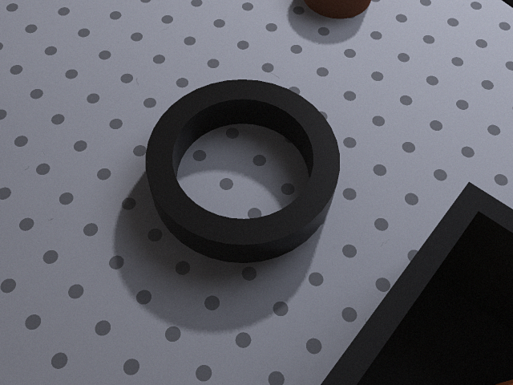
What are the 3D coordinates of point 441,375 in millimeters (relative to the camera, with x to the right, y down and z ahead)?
(89, 88, 282)

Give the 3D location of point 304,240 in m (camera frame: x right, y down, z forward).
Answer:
(0.026, 0.026, 0.314)

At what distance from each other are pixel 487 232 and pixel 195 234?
13.6 cm

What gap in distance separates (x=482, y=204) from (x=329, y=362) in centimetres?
10.6

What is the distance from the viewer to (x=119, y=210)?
324 millimetres

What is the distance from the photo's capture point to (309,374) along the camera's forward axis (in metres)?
0.284

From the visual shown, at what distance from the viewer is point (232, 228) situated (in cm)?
29.4

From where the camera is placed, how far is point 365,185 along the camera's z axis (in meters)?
0.335

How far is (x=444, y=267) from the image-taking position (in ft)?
0.962

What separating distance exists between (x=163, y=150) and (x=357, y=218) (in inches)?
4.47

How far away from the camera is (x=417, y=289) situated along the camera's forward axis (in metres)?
0.227

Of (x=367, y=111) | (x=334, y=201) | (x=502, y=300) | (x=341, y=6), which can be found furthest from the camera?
(x=341, y=6)

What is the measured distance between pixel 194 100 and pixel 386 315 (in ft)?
0.559

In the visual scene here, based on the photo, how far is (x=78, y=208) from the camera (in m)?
0.324

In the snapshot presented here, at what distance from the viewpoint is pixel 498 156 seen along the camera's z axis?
347 millimetres

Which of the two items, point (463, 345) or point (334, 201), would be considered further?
point (334, 201)

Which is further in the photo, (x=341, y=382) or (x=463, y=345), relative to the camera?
(x=463, y=345)

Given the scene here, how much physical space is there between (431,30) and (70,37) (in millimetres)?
241

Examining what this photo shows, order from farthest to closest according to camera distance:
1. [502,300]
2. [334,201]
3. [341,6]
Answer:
[341,6], [334,201], [502,300]

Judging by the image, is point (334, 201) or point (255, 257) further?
point (334, 201)

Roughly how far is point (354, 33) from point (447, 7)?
7.2 centimetres

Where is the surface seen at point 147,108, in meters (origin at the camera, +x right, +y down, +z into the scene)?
(-0.067, -0.051, 0.358)

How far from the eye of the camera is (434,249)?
23.5 cm
